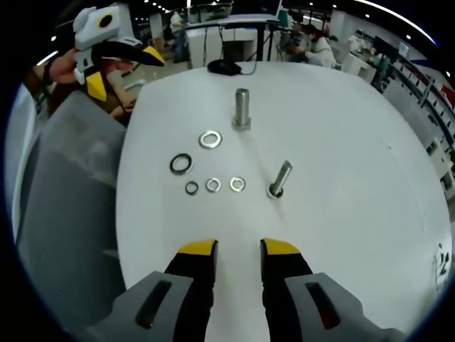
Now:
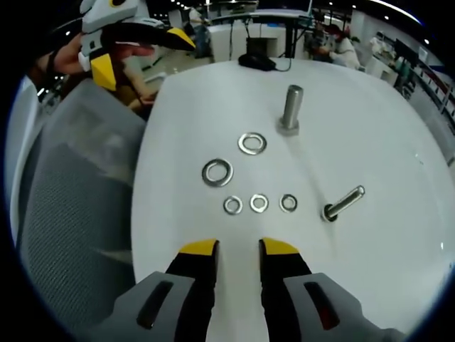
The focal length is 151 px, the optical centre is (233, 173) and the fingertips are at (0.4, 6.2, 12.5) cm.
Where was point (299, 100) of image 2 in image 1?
[247, 101]
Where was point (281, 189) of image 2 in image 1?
[232, 173]
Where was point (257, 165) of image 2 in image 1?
[214, 157]
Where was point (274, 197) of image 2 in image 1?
[225, 180]
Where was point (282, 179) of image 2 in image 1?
[234, 166]
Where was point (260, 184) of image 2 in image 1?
[215, 170]
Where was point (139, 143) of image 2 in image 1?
[120, 148]
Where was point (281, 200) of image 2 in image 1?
[231, 182]
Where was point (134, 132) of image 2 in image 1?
[115, 138]
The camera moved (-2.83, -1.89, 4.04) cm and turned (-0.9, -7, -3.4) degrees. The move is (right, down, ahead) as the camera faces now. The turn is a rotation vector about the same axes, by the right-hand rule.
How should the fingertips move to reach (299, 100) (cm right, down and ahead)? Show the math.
In image 1: (247, 101)
Lens distortion: too large to triangulate
Estimated depth: about 14.7 cm
Right of the camera: about 7.7 cm
Down from the camera: about -8.4 cm
From the fingertips = (right, down, depth) - fingertips = (7.7, -8.4, 14.7) - (0.4, 6.2, 12.5) = (7.3, -14.6, 2.2) cm
Is that point where the fingertips would close? no
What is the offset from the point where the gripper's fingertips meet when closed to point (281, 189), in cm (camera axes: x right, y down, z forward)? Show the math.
In image 1: (232, 173)
Lens distortion: too large to triangulate
Estimated depth: about 15.4 cm
Right of the camera: about 5.2 cm
Down from the camera: about 1.6 cm
From the fingertips = (right, down, depth) - fingertips = (5.2, 1.6, 15.4) - (0.4, 6.2, 12.5) = (4.8, -4.6, 2.9) cm
Is that point where the fingertips would close? no
